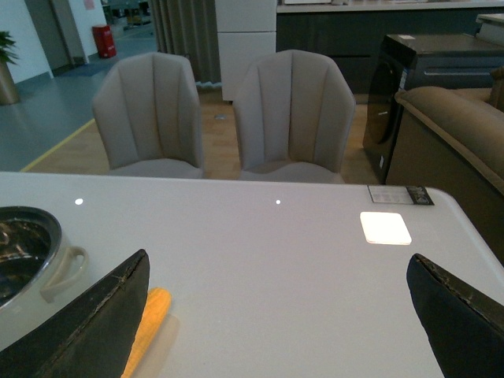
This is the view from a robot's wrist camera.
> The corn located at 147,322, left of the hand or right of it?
left
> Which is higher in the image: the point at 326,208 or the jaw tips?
the point at 326,208
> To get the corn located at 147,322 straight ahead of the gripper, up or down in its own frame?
down
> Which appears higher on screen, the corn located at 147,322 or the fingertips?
the fingertips
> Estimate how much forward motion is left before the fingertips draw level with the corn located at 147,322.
201 mm
